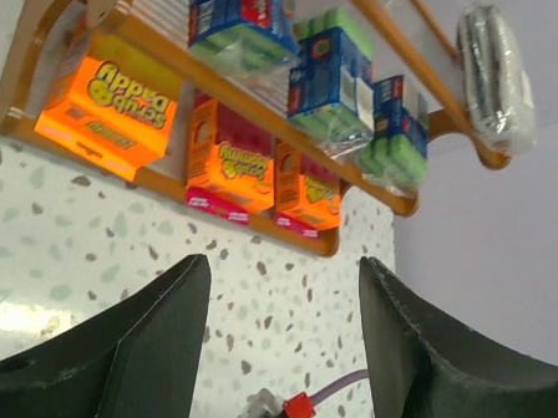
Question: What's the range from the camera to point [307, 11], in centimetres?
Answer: approx. 52.2 cm

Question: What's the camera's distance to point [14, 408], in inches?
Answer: approx. 2.0 in

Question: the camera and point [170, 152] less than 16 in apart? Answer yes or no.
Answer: no

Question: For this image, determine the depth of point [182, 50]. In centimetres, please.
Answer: approx. 38.4 cm

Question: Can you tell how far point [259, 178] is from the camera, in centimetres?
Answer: approx. 58.4 cm

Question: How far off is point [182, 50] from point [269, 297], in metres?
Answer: approx. 0.373 m

